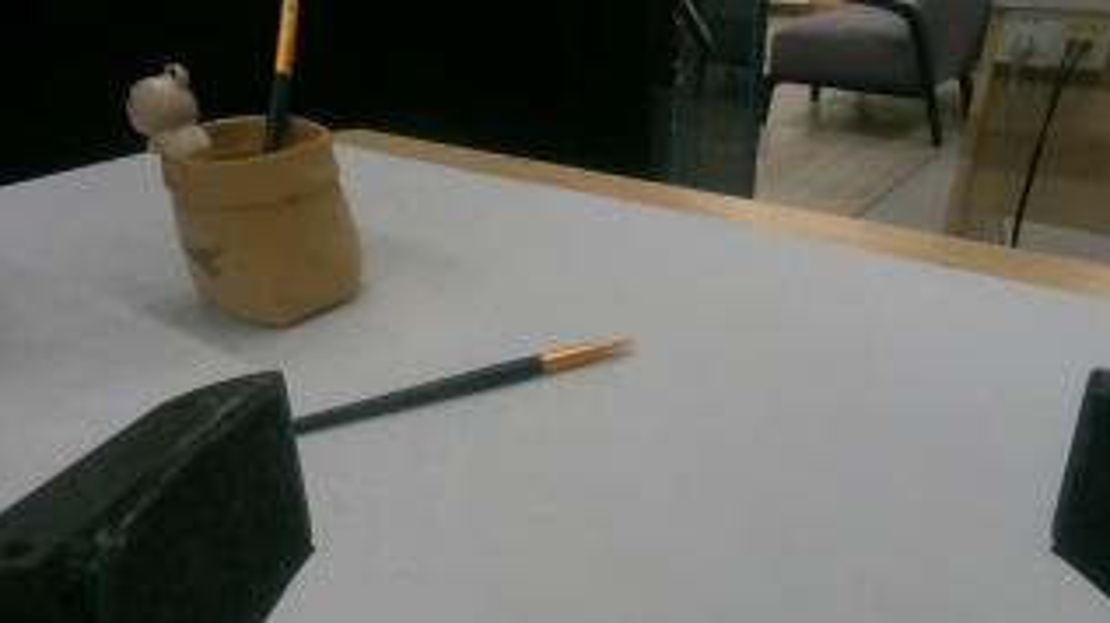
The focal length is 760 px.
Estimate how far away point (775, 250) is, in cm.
41.9
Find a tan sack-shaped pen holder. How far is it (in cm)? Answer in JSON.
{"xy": [264, 215], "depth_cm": 32.3}
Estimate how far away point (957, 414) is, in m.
0.281
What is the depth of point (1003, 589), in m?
0.209
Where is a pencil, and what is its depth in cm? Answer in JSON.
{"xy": [516, 372], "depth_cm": 30.6}
